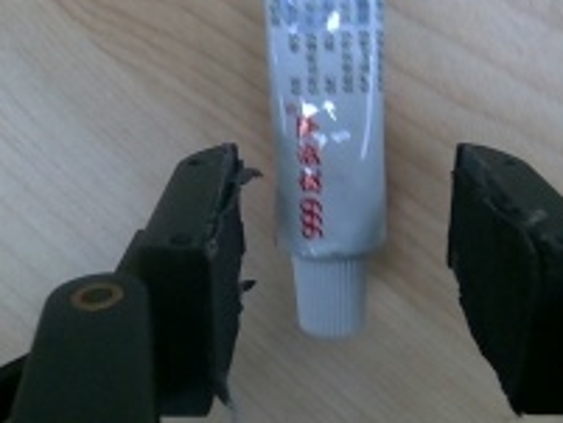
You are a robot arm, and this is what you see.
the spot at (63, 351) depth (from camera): 62 millimetres
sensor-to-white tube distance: 104 millimetres
